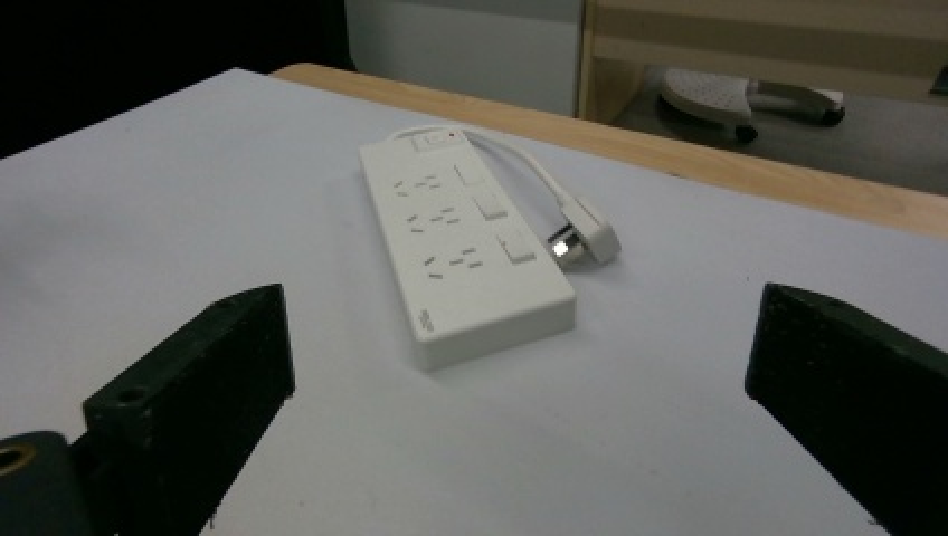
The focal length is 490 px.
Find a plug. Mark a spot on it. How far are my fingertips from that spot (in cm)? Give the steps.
Where the fingertips would meet: pixel (511, 296), depth ≈ 11.2 cm
Plug: pixel (586, 240), depth ≈ 28.1 cm
Ahead = object depth − fingertip depth = 28.1 − 11.2 = 16.9 cm
Right of the fingertips ≈ 5.7 cm
Down from the fingertips ≈ -2.2 cm
Straight-line distance = √(ahead² + right² + down²) = √(16.9² + 5.7² + (-2.2)²) = 18.0 cm
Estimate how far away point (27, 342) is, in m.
0.283
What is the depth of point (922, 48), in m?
1.060
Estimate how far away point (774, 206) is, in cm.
33.8
